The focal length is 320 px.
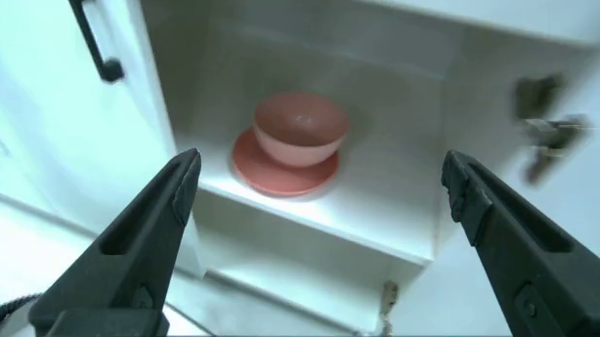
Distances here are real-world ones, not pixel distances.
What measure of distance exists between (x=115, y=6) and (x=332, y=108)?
299 mm

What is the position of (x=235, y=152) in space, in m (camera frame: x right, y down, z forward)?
(-0.097, -0.023, 0.482)

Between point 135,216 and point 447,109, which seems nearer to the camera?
point 135,216

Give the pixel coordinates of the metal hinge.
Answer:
(542,128)

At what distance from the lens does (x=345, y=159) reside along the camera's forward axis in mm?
504

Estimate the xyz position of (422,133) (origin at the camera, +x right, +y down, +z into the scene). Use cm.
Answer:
(21.3, -6.1, 55.4)

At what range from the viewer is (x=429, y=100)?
62.1 cm

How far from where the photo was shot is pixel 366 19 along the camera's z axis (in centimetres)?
69.8

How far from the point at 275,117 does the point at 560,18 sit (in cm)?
36.1

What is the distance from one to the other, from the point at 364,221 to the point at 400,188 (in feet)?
0.27

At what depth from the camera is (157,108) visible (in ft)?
1.21

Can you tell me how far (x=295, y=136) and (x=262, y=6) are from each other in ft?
1.34

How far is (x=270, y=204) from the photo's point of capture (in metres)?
0.44

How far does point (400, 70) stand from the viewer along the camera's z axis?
2.238ft

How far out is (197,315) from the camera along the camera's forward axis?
0.70 meters

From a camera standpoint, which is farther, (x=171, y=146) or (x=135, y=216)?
(x=171, y=146)

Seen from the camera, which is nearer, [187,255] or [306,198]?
[306,198]

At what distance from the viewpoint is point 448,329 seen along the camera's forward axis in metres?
0.34
